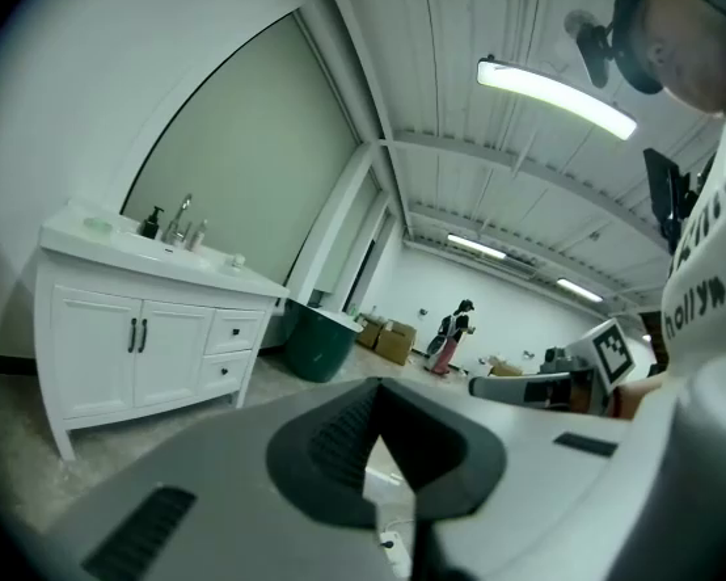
**Question:** Camera distance of pixel (554,268) (m)? Number only.
**Answer:** 2.99

**Question:** I'm wondering how far pixel (505,196) is from pixel (477,353). I need it in m. Number only.
**Answer:** 3.28

**Question:** Guess how far pixel (224,209) is from the lens. I need it in m. Number only.
**Answer:** 1.15

**Question:** Distance from pixel (337,108) to pixel (557,335) (m)? Number only.
**Answer:** 5.92

**Question:** Out of pixel (477,353) and pixel (337,108), which is closer in?
**Answer:** pixel (337,108)

**Question:** Need depth of pixel (554,232) from the camera. I need it in m. Number only.
**Answer:** 2.20

**Question:** Roughly how far is pixel (224,209) from pixel (554,268) in the actual scene (m)? Number only.
**Answer:** 5.21

**Question:** Is pixel (505,196) nearer to the camera than pixel (557,335), or the other way round?
**Answer:** pixel (505,196)

